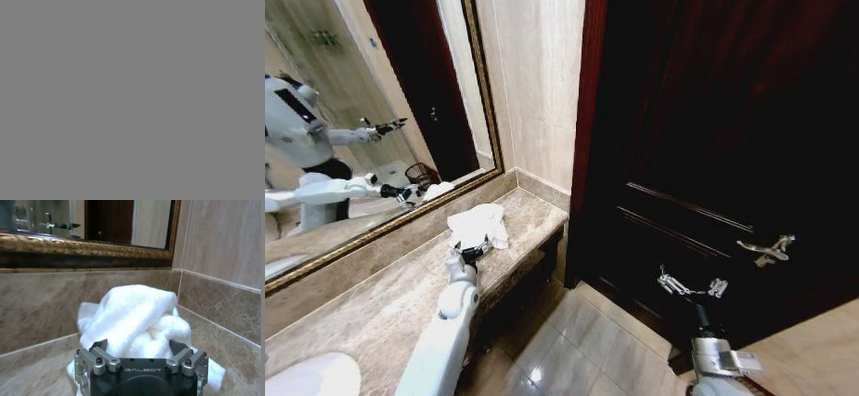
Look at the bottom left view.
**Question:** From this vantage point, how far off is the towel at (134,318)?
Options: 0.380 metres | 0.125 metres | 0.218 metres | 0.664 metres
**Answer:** 0.218 metres

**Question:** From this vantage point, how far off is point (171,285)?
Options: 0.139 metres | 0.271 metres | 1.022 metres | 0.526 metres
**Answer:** 0.526 metres

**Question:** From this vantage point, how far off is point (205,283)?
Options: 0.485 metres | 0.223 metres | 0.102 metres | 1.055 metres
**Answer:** 0.485 metres

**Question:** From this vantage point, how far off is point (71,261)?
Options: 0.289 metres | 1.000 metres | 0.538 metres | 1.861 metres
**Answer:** 0.289 metres

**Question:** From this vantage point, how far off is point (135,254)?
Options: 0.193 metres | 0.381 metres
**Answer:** 0.381 metres

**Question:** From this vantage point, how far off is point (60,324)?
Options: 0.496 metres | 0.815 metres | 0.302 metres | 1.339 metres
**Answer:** 0.302 metres

